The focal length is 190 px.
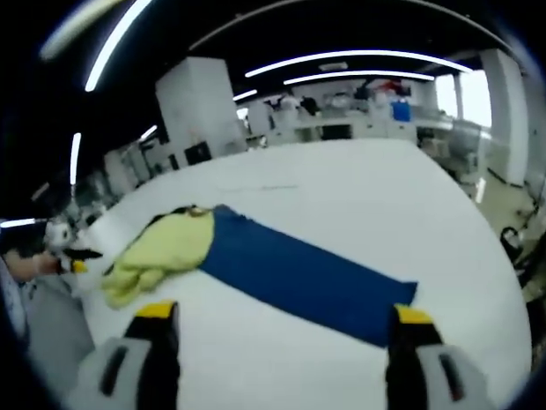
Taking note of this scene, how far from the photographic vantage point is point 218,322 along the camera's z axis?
18.8cm

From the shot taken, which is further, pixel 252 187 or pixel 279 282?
pixel 252 187

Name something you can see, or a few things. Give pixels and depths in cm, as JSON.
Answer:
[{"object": "flat blue panel", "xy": [307, 274], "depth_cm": 22.2}]

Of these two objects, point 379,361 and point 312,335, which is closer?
point 379,361

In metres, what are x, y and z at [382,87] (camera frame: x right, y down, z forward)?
(3.494, -3.954, 4.389)

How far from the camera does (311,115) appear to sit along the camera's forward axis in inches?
186.91

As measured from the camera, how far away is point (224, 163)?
106.2 centimetres

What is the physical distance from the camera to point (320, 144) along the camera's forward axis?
0.93 m

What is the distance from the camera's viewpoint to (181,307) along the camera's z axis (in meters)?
0.22

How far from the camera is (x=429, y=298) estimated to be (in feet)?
0.44

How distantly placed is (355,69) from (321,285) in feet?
21.78

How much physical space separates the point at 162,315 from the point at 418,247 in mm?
301

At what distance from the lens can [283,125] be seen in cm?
233.0

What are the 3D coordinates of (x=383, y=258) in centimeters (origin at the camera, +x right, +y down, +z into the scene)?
(14.9, 7.0, 21.0)

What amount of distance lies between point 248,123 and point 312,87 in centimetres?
423.2

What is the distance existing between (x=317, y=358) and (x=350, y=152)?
2.321ft

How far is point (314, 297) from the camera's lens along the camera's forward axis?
0.19 meters

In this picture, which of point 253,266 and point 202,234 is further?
point 202,234
